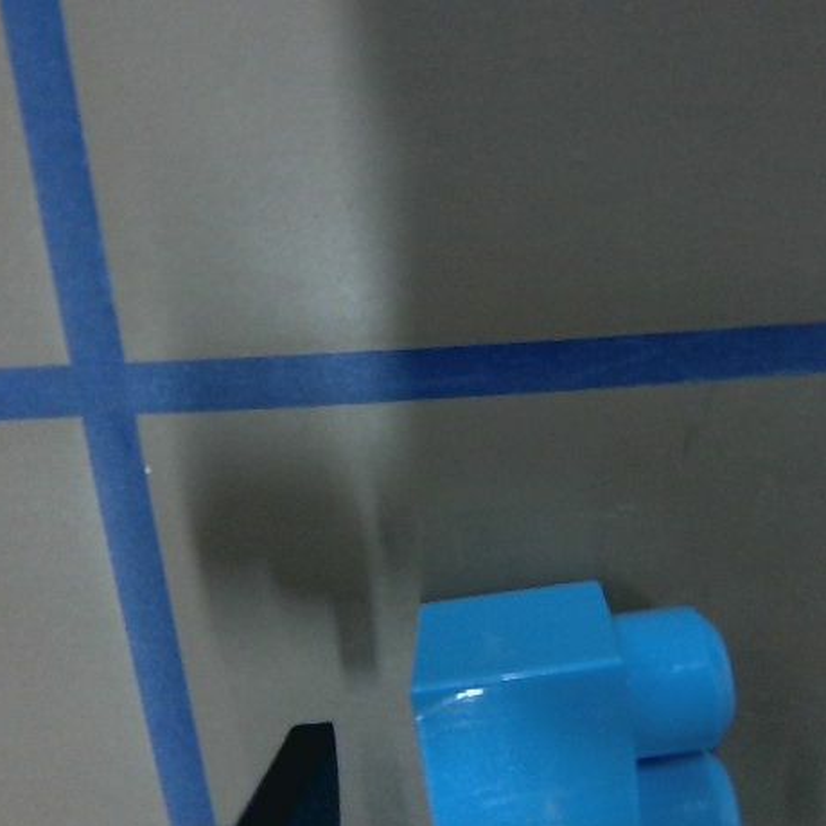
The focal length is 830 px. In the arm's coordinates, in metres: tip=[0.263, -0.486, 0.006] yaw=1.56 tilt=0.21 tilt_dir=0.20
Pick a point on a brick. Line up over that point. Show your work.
Brick: at (553, 717)
Spot straight below the gripper: (595, 731)
Gap right in the image ≈ -0.009 m
Gap up in the image ≈ 0.020 m
Image right, in the arm's axes = (cos(yaw), sin(yaw)) = (cos(1.56), sin(1.56)) = (0.011, 1.000)
Image up, in the arm's axes = (-sin(yaw), cos(yaw)) = (-1.000, 0.011)
Move = gap right × image right + gap up × image up = -0.009 × (0.011, 1.000) + 0.020 × (-1.000, 0.011) = (-0.020, -0.009) m
Goal = tip + move = (0.263, -0.486) + (-0.020, -0.009) = (0.243, -0.495) m
Length of the move = √((-0.020)² + (-0.009)²) = 0.022 m
Lined up before moving (within 0.02 m)? 0.022 ≥ 0.02, so no
